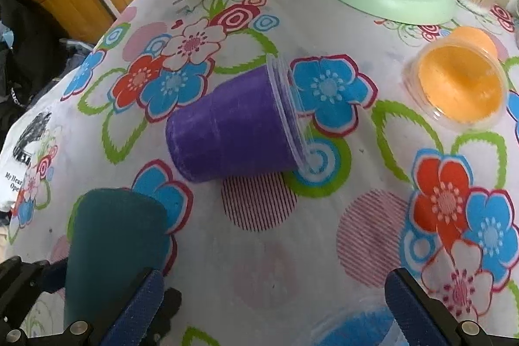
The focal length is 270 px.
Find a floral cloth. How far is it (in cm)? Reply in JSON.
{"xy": [276, 244], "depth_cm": 17.5}
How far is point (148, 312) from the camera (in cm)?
9.3
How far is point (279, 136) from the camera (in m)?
0.13
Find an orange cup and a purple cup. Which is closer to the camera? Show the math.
Orange cup: pixel (458, 82), depth ≈ 18.6 cm
Purple cup: pixel (232, 126), depth ≈ 13.5 cm
Comparison: 13.5 < 18.6
Answer: purple cup
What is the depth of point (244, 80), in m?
0.14
